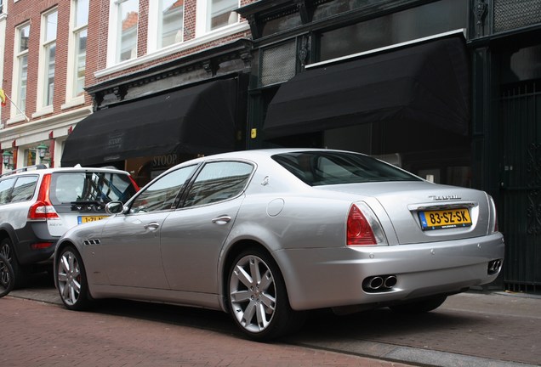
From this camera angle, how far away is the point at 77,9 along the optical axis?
65.5 feet

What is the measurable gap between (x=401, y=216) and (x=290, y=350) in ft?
4.06

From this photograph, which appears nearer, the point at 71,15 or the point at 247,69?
the point at 247,69

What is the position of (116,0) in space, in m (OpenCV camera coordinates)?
(-4.12, -4.89, 17.81)

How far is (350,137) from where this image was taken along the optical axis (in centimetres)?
1097

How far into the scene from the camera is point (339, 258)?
4500 mm

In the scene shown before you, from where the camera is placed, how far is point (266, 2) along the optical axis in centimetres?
1202

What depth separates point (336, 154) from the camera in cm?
579

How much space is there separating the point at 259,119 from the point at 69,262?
5.87m

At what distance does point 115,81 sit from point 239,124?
200 inches

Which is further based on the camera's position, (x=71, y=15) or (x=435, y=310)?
(x=71, y=15)

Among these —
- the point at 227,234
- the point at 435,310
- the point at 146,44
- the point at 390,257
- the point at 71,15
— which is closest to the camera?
the point at 390,257

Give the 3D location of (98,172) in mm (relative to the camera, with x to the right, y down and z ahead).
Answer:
(-2374, -147, 9211)

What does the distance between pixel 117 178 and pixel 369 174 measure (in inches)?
196

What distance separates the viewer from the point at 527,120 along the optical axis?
8273 millimetres

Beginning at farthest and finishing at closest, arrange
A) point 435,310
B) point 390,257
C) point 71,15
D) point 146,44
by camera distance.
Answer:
point 71,15 > point 146,44 > point 435,310 > point 390,257

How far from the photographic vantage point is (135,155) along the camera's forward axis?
13.4 m

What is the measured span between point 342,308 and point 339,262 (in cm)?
42

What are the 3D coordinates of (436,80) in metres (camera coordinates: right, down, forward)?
(2.18, -1.35, 8.75)

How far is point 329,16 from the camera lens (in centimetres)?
1107

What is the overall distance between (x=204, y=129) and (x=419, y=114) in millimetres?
5151

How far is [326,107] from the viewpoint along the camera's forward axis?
984cm

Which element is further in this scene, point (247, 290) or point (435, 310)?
point (435, 310)
